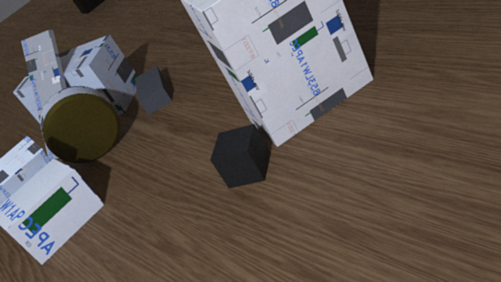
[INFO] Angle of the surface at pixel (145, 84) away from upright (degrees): 90
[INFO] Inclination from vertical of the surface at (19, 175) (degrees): 33
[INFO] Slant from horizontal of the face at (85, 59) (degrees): 0
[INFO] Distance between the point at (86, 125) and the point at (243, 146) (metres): 0.235
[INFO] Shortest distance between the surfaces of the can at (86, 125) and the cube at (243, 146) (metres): 0.180
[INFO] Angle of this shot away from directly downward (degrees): 57
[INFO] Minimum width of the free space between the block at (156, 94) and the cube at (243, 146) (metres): 0.186
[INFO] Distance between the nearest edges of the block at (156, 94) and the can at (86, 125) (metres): 0.031
